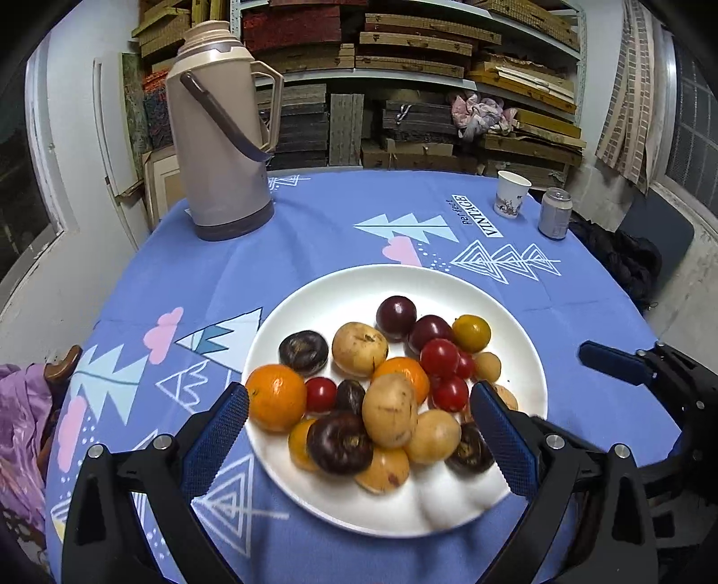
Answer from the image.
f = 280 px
Query: Depth-wise, the surface at (311, 210) or the surface at (285, 155): which comes first?
Result: the surface at (311, 210)
Query: Depth-wise, the surface at (200, 184) or the surface at (502, 175): which comes first?
Result: the surface at (200, 184)
Query: Depth-wise, the surface at (445, 232) or the surface at (195, 130): which comes first?
Result: the surface at (195, 130)
Query: Guess how far the surface at (190, 158) is from the lens.
Result: 12.6 in
